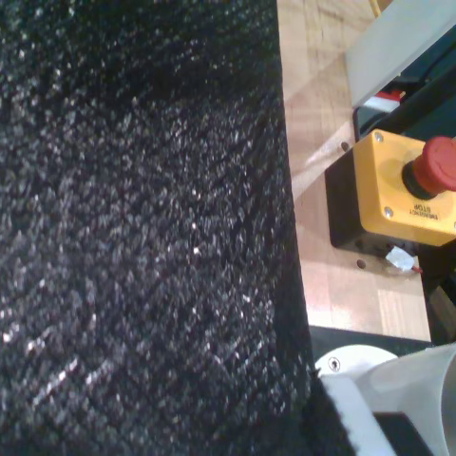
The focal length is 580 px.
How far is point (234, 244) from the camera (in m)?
0.29
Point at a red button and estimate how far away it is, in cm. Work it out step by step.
Position in the image: (435, 166)
Endpoints: (435, 137), (435, 194)
Size in pixels = 194 − 137 = 57 px
True size ≈ 3.6 cm
Depth = focal length × true size ÷ size in pixels = 580 × 3.6 ÷ 57 = 36.6 cm
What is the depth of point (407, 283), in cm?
43.2
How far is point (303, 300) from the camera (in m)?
0.29
